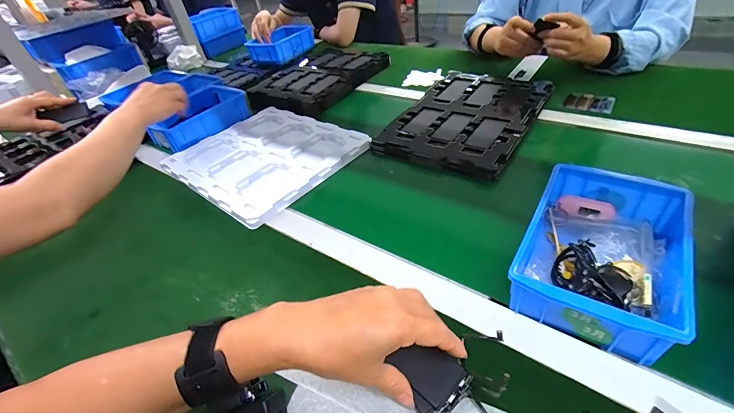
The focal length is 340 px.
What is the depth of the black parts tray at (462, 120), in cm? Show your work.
Edges: (371, 147), (553, 85)
Physical span ≈ 36.8 cm
Apparent span = √((553 − 371)² + (147 − 85)²) = 192 px
Distance = focal length × physical span ÷ apparent span = 340 × 36.8 ÷ 192 = 65.2 cm
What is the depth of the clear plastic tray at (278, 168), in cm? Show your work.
Edges: (160, 165), (370, 138)
Physical span ≈ 40.0 cm
Apparent span = √((370 − 160)² + (165 − 138)²) = 212 px
Distance = focal length × physical span ÷ apparent span = 340 × 40.0 ÷ 212 = 64.2 cm
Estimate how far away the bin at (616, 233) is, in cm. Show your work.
Edges: (602, 169), (602, 348)
Physical span ≈ 18.7 cm
Apparent span = 348 − 169 = 179 px
Distance = focal length × physical span ÷ apparent span = 340 × 18.7 ÷ 179 = 35.5 cm
